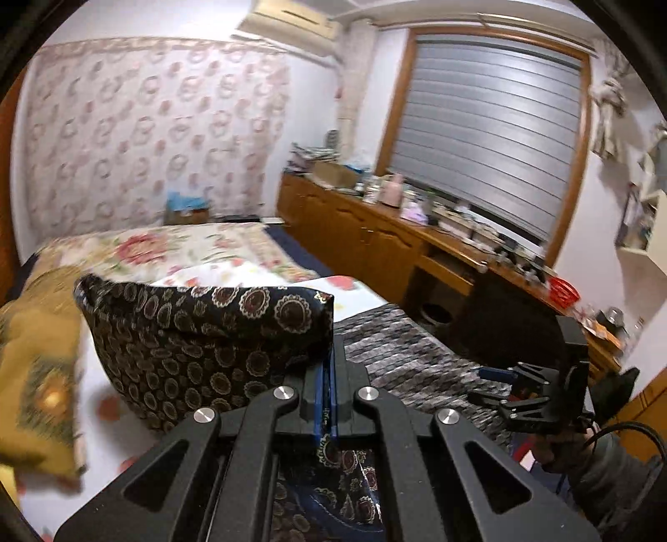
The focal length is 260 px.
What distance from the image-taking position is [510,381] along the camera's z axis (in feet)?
0.84

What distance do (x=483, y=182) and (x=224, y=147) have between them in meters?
1.93

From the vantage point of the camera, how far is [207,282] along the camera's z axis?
77.6cm

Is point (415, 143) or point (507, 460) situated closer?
point (507, 460)

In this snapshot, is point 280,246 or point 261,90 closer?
point 280,246

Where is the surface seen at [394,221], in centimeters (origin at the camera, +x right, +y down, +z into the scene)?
(39.3, -34.7, 146.2)

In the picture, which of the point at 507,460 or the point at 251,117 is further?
the point at 251,117

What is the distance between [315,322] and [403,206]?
5.600 feet

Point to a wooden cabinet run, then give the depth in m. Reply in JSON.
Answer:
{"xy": [354, 225], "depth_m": 1.680}

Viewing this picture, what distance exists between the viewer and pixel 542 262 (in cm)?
107.2

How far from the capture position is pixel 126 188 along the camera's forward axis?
1403 millimetres

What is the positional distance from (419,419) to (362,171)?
83.06 inches

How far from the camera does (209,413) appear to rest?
0.227 feet

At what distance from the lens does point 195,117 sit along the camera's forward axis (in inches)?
58.30

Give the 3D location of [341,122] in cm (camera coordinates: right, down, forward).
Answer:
(12.6, -139.1, 198.1)

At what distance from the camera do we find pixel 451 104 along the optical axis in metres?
1.38

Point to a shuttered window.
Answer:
(492, 124)

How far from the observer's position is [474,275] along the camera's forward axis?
1215 millimetres

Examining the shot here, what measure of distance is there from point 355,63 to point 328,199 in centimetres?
134.4
